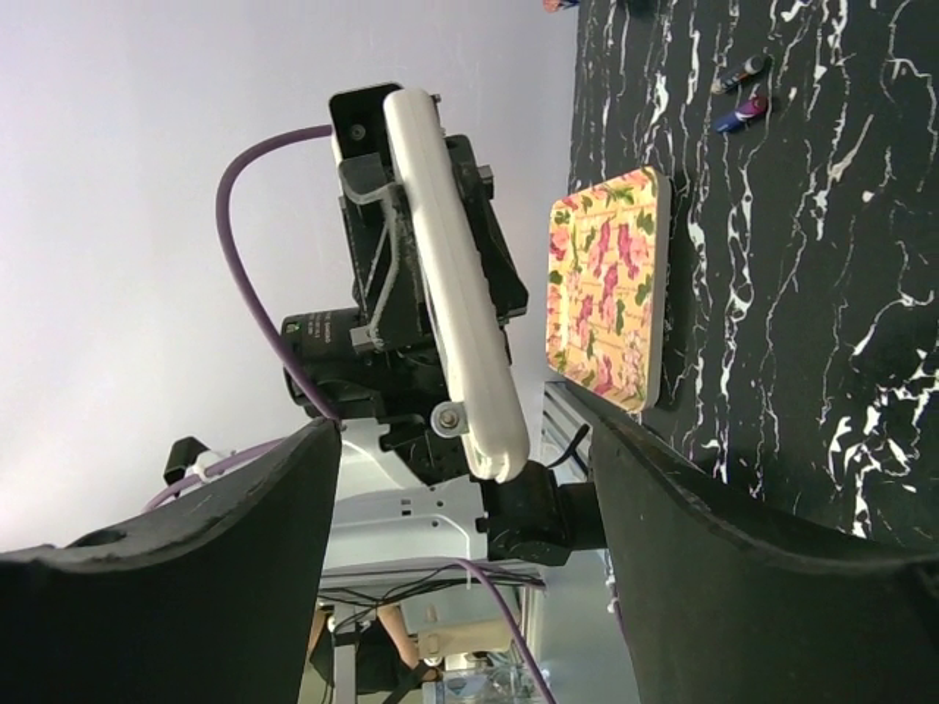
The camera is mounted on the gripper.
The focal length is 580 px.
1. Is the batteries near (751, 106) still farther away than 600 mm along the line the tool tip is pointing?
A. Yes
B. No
B. No
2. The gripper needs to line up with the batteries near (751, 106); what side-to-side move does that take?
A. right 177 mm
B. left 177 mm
A. right 177 mm
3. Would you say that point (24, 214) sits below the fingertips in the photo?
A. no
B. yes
A. no
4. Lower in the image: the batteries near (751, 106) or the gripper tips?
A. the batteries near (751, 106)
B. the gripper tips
B. the gripper tips
